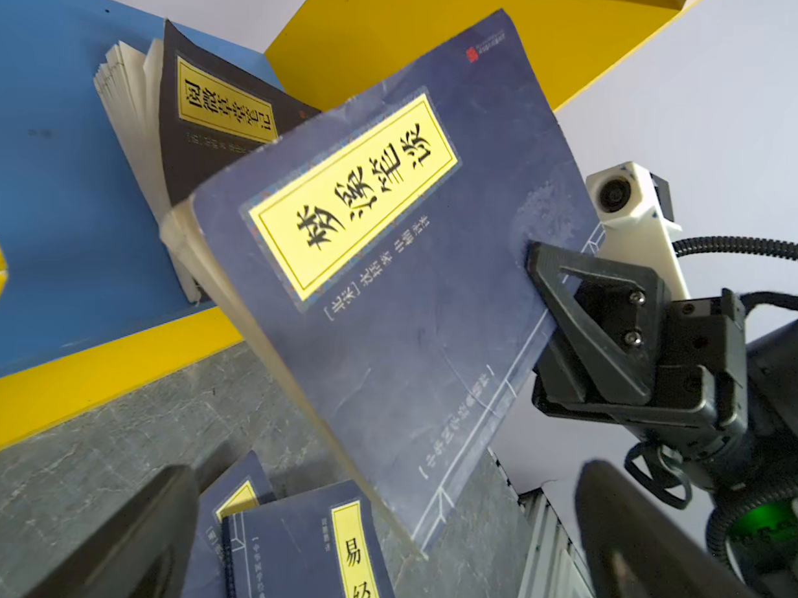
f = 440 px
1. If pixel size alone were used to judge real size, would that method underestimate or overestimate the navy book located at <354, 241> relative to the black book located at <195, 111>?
overestimate
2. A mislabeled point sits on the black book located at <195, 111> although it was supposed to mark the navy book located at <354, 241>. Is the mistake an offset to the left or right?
left
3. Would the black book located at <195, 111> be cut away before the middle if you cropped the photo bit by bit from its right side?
no
